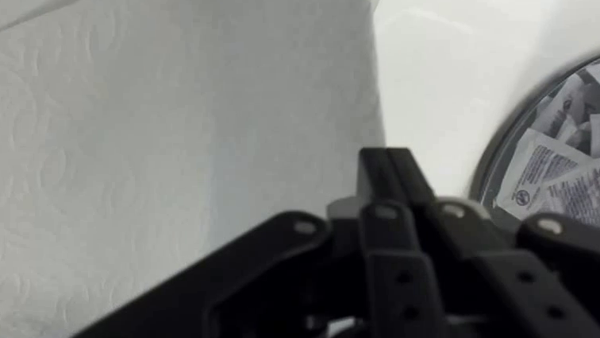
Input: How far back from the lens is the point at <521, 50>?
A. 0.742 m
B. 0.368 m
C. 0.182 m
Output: B.
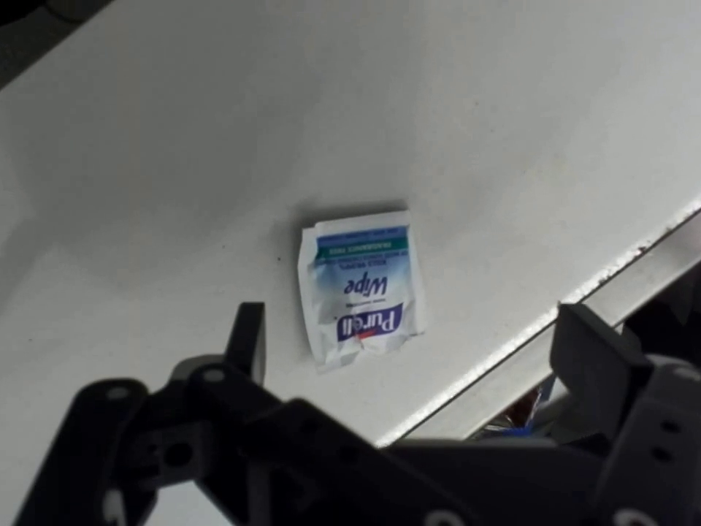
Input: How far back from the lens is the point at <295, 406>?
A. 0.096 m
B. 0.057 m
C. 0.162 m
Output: A.
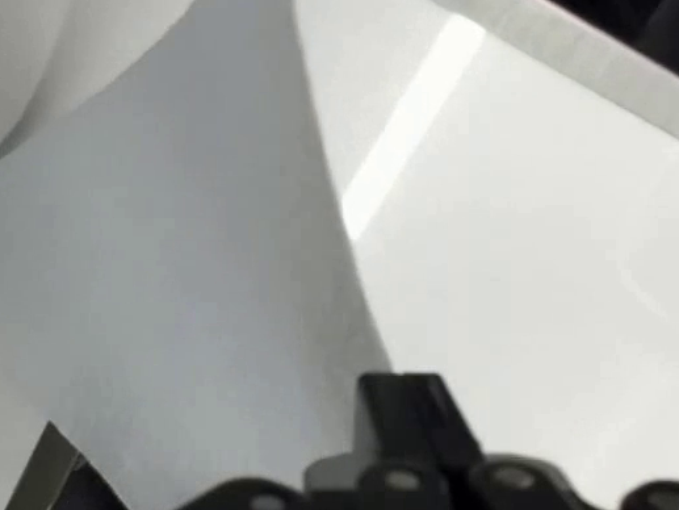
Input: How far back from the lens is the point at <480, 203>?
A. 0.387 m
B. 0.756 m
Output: A.
